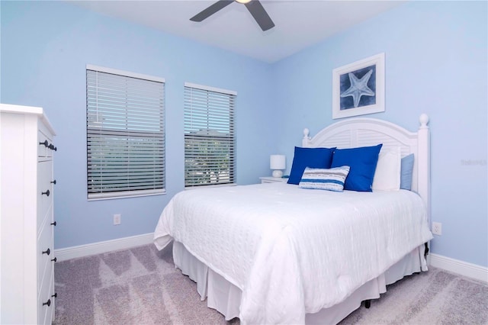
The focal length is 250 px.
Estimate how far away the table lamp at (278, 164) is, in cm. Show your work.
Edge pixels: (277, 154), (277, 177)
Actual span ≈ 34.9 cm
Span in the image = 177 - 154 = 23 px
Depth = focal length * actual span / span in the image = 250 * 34.9 / 23 = 379.3 cm
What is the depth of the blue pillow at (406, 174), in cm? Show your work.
Edge pixels: (408, 154), (407, 190)
Actual span ≈ 33.7 cm
Span in the image = sqrt((408 - 407)^2 + (190 - 154)^2) = 36 px
Depth = focal length * actual span / span in the image = 250 * 33.7 / 36 = 234.0 cm
